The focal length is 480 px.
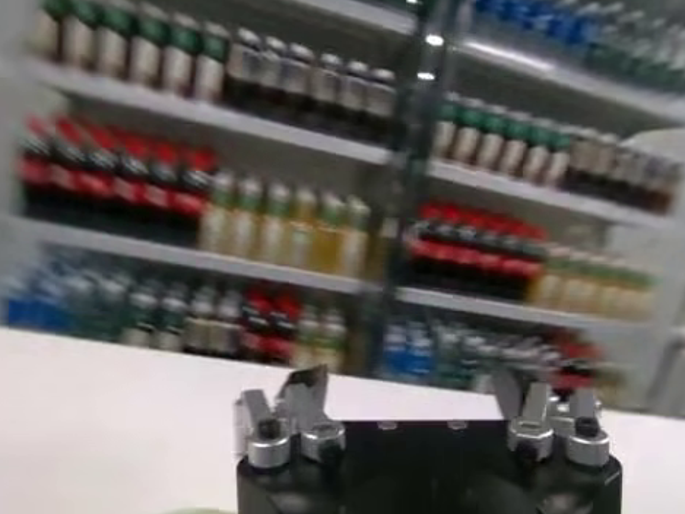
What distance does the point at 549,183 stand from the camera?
1.398m

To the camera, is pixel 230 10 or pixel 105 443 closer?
pixel 105 443

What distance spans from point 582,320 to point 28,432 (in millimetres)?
1435

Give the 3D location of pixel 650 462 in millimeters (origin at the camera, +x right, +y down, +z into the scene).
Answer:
(386, 257, 567)

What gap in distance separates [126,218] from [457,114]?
3.000 ft

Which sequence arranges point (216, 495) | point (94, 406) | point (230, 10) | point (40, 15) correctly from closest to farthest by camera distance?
point (216, 495)
point (94, 406)
point (40, 15)
point (230, 10)

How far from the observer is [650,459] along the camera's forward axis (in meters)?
0.571

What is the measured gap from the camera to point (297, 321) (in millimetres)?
1372

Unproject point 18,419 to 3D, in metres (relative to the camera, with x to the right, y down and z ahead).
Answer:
(-0.274, 0.138, 0.429)

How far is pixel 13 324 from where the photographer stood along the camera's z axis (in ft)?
4.096

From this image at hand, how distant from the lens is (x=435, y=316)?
5.253ft

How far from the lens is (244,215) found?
4.198 feet

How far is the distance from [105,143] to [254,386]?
93.3cm

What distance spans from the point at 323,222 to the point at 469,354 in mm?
591

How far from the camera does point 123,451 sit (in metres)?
0.416

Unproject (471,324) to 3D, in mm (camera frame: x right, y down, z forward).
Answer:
(443, 233, 1625)

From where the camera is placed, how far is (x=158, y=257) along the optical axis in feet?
4.103

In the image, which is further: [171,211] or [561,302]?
[561,302]

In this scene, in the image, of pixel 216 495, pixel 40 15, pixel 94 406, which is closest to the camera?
pixel 216 495

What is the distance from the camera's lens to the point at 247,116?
1254 mm

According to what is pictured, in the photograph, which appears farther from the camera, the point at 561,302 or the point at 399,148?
the point at 561,302

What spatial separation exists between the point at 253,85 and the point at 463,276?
786mm

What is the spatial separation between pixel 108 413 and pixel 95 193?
0.899m
